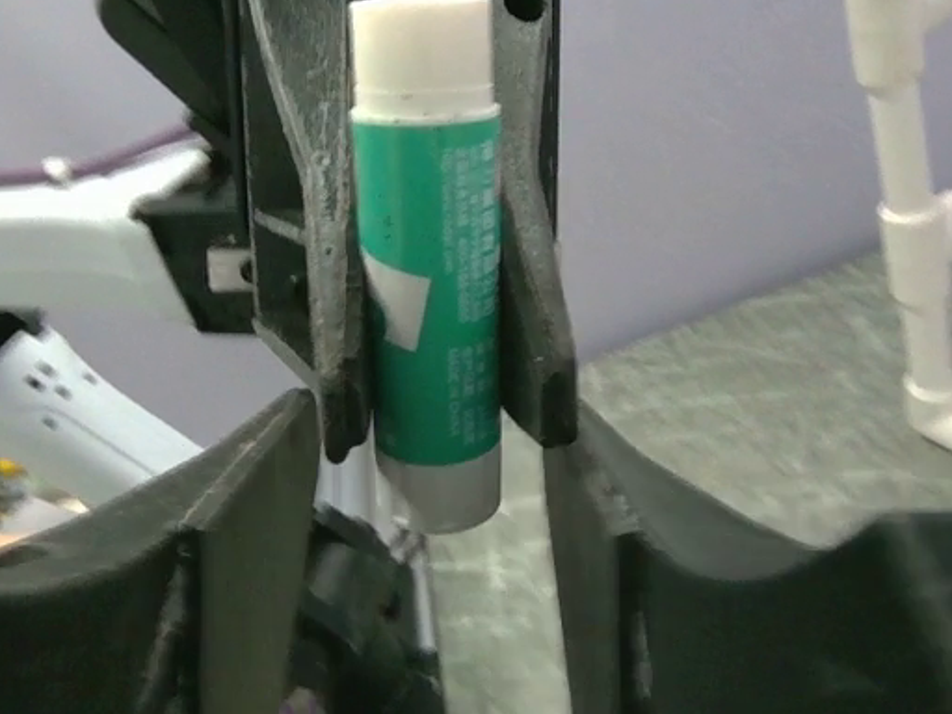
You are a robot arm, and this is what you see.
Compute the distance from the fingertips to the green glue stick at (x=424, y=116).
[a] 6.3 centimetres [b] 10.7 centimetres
a
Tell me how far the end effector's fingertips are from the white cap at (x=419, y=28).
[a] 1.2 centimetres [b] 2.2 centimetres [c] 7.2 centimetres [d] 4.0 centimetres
c
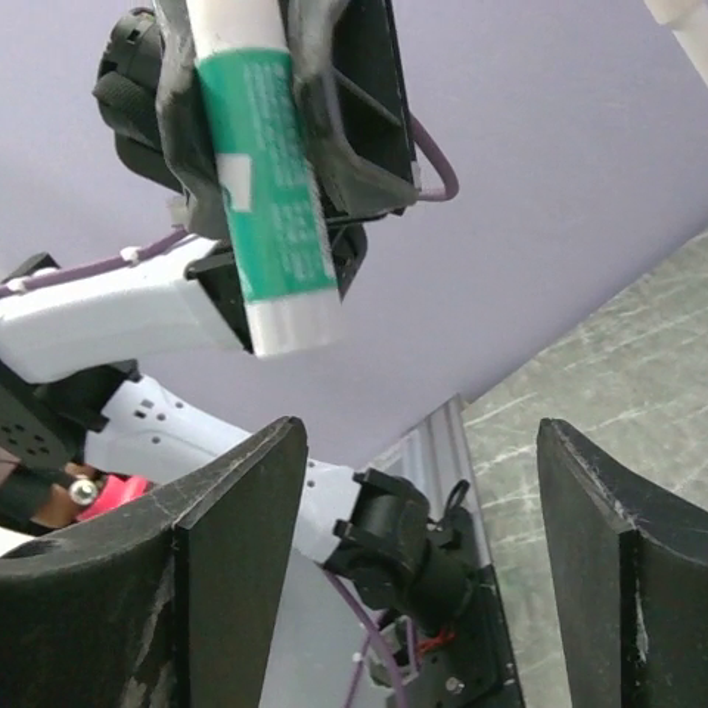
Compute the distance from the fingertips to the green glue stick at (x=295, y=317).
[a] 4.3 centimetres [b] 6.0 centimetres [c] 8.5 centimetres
a
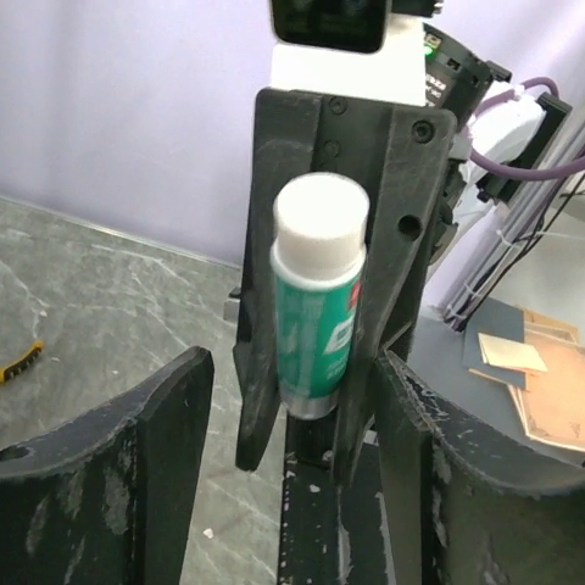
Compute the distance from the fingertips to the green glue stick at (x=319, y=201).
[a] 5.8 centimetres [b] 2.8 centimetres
a
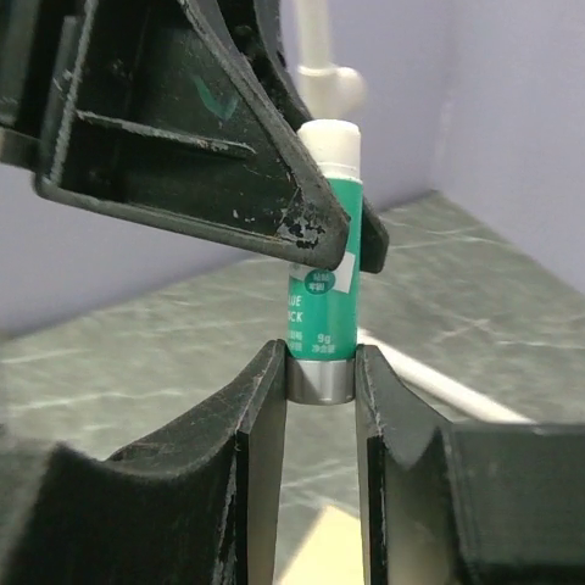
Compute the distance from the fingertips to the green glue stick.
2.2 centimetres.
